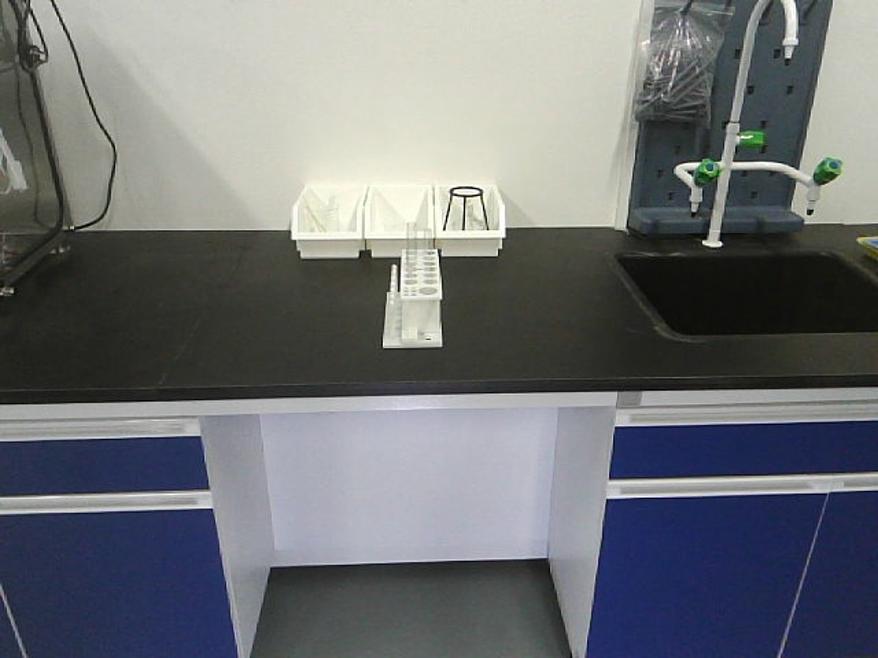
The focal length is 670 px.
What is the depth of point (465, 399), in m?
1.07
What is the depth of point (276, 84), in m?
1.57
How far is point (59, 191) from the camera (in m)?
1.61
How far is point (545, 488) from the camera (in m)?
1.59
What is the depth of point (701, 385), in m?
1.07
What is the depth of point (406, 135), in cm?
160.7
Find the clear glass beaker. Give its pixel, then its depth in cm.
(328, 204), 163.2 cm
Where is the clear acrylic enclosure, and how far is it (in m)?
(34, 225), 1.625 m
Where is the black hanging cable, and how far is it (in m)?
(102, 108), 1.561 m
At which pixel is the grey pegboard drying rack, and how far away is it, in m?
(738, 167), 1.544 m
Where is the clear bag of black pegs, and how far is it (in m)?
(679, 50), 1.510 m
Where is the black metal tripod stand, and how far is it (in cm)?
(479, 193), 164.1 cm
